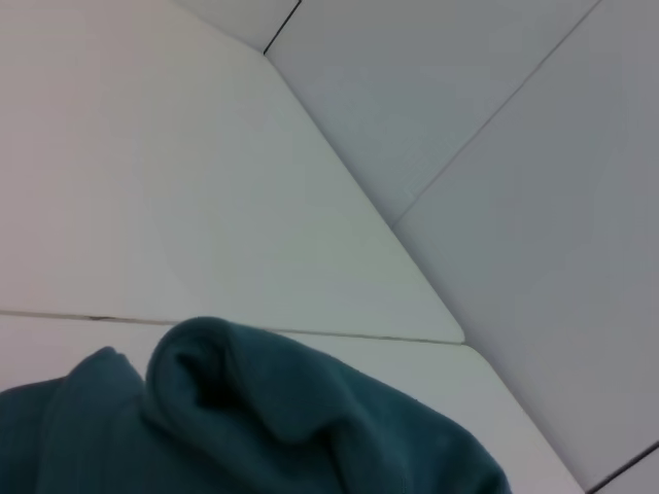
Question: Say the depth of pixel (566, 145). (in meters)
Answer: About 0.702 meters

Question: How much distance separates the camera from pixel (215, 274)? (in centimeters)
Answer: About 47.8 centimeters

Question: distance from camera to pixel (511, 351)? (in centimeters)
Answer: About 71.4 centimeters

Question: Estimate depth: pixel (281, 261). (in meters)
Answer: About 0.563 meters

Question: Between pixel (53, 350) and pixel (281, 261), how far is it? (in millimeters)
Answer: About 259 millimeters

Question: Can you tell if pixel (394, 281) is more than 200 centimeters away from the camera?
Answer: No

